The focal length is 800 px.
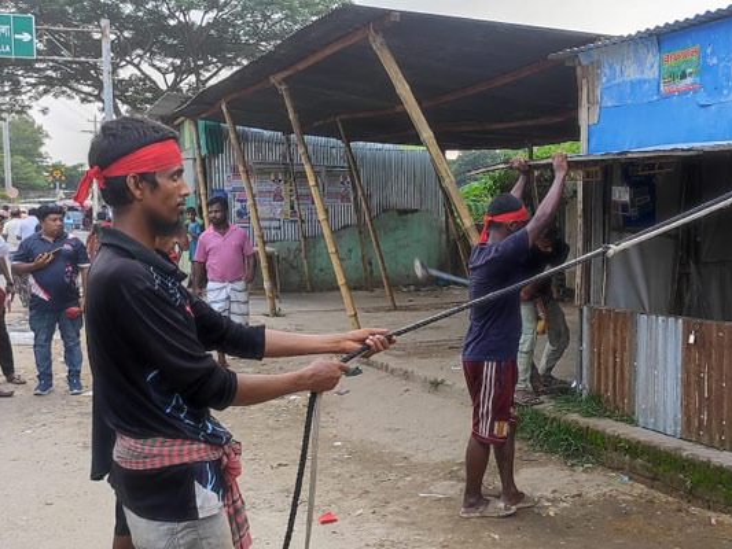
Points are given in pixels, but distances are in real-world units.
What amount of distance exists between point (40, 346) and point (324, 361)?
6154 mm

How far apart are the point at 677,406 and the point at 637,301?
1297 millimetres

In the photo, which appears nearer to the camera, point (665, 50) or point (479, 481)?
point (479, 481)

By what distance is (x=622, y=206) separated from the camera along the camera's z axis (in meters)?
6.34

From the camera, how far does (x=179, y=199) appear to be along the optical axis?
228 cm

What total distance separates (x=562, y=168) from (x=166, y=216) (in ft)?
8.86

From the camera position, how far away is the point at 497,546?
422cm

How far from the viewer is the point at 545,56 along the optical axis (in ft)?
24.3

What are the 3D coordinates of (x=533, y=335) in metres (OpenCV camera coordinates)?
(1.40, 0.51, 6.66)

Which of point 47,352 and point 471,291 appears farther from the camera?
point 47,352

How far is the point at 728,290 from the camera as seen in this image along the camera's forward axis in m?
6.89

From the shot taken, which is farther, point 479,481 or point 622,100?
point 622,100

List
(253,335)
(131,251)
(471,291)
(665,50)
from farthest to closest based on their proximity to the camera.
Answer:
(665,50), (471,291), (253,335), (131,251)

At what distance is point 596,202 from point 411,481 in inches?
105

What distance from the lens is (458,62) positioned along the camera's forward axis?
7.77 metres

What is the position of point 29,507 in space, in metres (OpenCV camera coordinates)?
(-2.06, 1.43, 4.85)

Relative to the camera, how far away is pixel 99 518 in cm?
467

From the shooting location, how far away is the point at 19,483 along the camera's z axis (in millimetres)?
5281

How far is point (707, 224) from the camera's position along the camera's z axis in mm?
6689

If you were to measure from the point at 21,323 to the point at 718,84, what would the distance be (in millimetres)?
10703

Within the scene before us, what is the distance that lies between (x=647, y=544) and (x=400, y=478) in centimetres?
171

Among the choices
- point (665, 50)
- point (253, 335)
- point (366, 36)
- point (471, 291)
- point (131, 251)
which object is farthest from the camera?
point (366, 36)

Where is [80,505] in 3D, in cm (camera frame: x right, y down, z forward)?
(-176, 143, 488)
